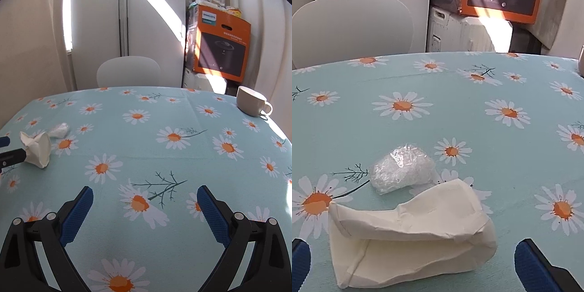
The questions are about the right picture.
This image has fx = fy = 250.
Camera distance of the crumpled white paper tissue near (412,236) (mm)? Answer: 126 mm.
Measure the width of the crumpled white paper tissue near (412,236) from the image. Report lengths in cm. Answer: 4.6 cm.
